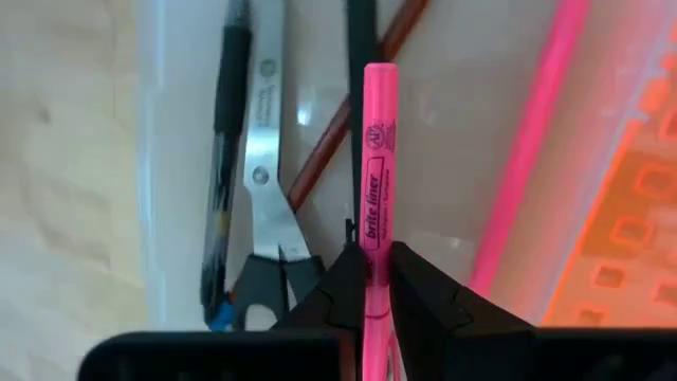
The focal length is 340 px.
Question: Suppose the black pen at (224, 128) stays put and the gripper edges left from the camera's view. Does the gap between them shrink?
Answer: yes

Question: Seen from the camera, which direction should I sweep my arm to get from the pink highlighter at (378, 180) over to the black pen at (224, 128): right or left?
Answer: left

Question: The gripper is over the scissors at (264, 180) and must go to the pink highlighter at (378, 180). Which way across the image should it move, left or right?
Answer: right

